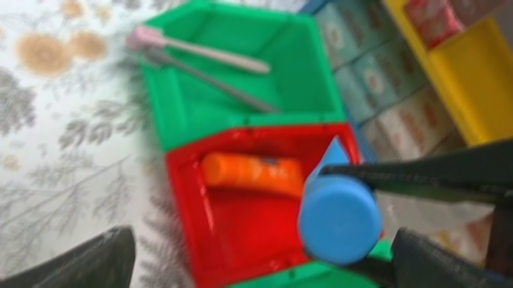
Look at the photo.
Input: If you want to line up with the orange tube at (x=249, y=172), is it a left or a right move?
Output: Left for the orange tube at (x=249, y=172).
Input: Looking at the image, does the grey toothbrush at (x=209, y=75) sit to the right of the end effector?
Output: nope
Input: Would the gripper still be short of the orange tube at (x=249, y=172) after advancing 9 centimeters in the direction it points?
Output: yep
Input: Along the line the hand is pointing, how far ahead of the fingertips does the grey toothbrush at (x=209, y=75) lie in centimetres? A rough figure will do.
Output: Roughly 27 centimeters ahead of the tips.
